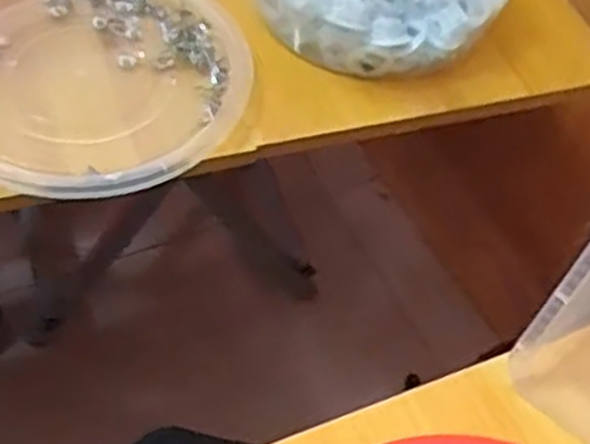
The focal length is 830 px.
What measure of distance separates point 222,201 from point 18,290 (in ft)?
0.939

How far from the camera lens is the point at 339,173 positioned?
1.124m

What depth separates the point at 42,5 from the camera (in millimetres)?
643

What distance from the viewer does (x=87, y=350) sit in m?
0.996

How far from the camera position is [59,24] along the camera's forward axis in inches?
24.95

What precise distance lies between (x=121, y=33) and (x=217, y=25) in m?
0.073

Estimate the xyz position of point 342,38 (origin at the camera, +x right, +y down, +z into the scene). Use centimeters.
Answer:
(3.1, -13.0, 61.9)

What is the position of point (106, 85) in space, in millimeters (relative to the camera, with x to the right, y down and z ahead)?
(-138, -99, 602)

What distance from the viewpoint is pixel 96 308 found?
0.991 metres

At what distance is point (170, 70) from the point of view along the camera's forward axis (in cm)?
61.8

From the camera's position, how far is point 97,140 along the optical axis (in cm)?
56.0

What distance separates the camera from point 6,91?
0.588 metres

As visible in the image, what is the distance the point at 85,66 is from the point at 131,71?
0.036m

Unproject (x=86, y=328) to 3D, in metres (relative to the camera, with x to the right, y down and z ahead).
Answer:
(-0.257, 0.131, 0.992)

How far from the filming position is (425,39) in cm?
62.2
